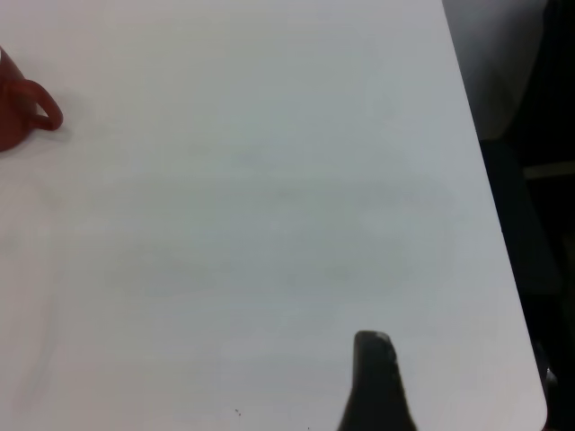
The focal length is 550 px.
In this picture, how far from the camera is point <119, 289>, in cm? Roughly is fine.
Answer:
Maybe 50 centimetres.
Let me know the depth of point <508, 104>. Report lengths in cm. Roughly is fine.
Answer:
Roughly 125 centimetres from the viewpoint.
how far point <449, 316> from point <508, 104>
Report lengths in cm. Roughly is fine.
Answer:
91 centimetres or so.
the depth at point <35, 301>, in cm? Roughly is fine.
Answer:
It's 49 centimetres away.
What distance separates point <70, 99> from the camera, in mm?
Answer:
Point <70, 99> sits about 602 millimetres away.
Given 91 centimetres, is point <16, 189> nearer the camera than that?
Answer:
Yes.
